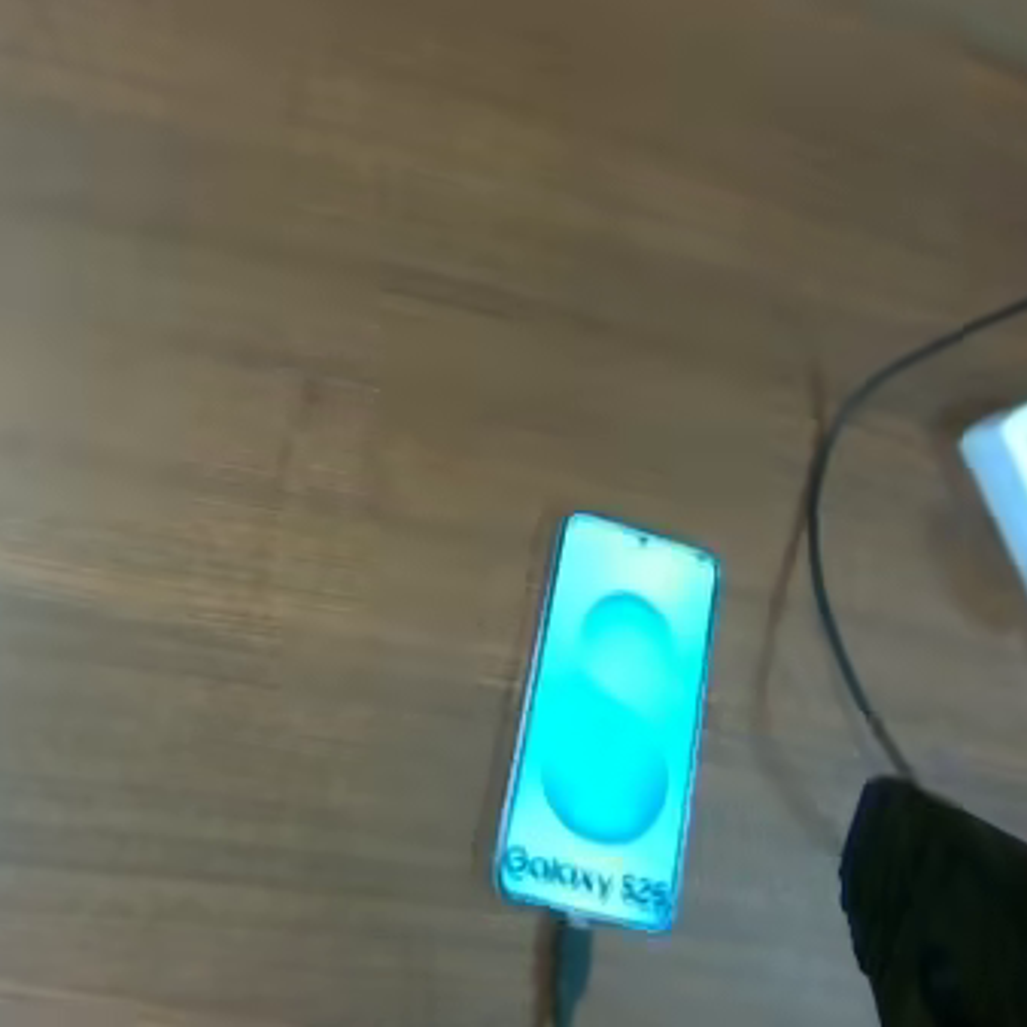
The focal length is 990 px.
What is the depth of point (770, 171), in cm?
47.8
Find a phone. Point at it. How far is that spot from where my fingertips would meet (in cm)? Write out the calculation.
Where the fingertips would meet: pixel (371, 831), depth ≈ 9.5 cm
Phone: pixel (612, 712), depth ≈ 37.1 cm
Ahead = object depth - fingertip depth = 37.1 - 9.5 = 27.6 cm
Right of the fingertips ≈ 8.8 cm
Down from the fingertips ≈ 5.3 cm
Distance = √(ahead² + right² + down²) = √(27.6² + 8.8² + 5.3²) = 29.4 cm
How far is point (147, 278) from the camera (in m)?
0.378
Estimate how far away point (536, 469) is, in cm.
39.9
